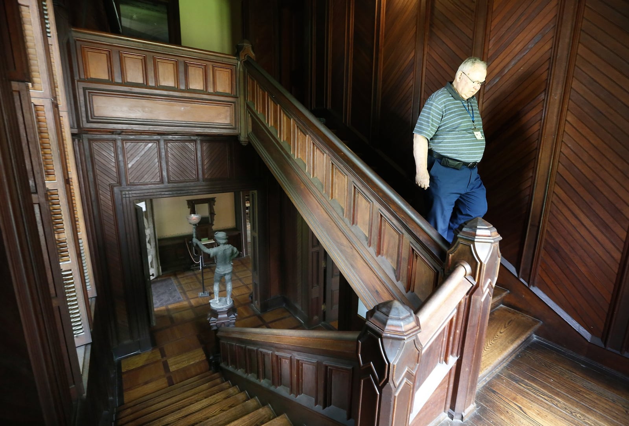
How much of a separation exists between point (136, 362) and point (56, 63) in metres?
3.64

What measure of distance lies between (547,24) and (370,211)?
1.77 metres

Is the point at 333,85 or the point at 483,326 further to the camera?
the point at 333,85

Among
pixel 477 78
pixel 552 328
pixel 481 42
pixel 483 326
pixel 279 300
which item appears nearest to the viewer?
pixel 483 326

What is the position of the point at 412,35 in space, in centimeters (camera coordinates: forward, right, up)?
(304, 95, 173)

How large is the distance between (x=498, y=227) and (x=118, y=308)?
4.46 meters

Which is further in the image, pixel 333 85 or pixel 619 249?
pixel 333 85

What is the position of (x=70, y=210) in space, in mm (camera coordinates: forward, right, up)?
(2258, -1763, 17)

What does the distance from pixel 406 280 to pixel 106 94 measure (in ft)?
11.0

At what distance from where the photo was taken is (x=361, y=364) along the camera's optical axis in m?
0.99

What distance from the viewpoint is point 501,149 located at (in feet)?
7.91

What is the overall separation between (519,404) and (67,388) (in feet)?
7.24

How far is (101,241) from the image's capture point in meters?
3.82

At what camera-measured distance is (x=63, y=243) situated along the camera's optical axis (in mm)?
2127

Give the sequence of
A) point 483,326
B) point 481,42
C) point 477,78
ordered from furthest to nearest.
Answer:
point 481,42
point 477,78
point 483,326

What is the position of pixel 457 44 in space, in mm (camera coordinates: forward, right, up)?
(2678, 1223, 1445)

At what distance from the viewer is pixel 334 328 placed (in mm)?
5023

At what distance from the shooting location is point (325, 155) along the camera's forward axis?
2.27 meters

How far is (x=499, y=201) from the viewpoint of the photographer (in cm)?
244

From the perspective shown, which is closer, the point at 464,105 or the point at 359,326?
the point at 464,105

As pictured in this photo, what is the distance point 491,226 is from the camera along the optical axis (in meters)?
1.28

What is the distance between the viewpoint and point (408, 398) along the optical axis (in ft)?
3.24

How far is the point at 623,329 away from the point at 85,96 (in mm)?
4604
